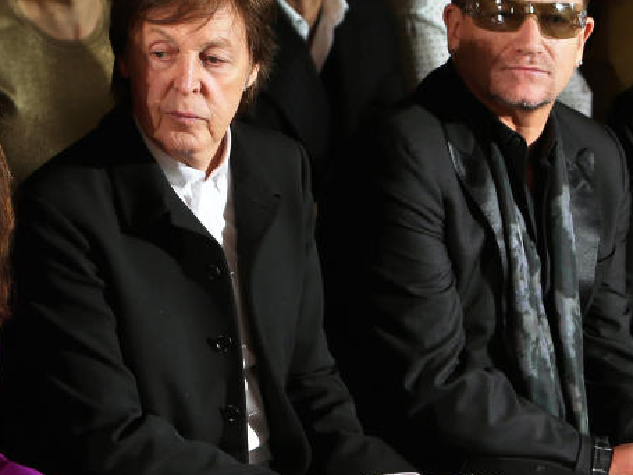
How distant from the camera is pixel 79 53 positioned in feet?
22.0

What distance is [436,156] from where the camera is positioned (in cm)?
580

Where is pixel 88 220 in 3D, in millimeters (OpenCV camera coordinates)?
(-349, -26, 4987)

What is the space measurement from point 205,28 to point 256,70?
284 mm

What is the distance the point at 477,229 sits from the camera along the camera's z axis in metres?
5.85

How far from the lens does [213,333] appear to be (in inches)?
203

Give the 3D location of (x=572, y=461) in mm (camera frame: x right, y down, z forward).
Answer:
(455, 398, 5751)

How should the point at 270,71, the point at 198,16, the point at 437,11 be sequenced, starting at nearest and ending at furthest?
1. the point at 198,16
2. the point at 270,71
3. the point at 437,11

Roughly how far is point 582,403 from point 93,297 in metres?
1.29

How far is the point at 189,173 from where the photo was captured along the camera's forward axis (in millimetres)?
5313

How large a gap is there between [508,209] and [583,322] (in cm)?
44

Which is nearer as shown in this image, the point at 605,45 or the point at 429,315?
the point at 429,315

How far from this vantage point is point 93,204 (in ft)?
16.5

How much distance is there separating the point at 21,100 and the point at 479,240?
1.13 meters

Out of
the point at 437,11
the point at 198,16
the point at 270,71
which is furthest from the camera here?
the point at 437,11

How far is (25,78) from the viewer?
6.53 meters

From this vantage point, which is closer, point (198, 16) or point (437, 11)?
point (198, 16)

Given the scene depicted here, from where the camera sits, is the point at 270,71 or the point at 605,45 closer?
the point at 270,71

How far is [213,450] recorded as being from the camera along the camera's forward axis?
16.3 ft

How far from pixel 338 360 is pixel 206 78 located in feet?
2.93

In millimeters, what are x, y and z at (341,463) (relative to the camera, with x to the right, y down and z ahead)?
(41, 372, 5361)

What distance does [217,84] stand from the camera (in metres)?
5.29

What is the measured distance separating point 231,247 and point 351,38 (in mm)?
2163
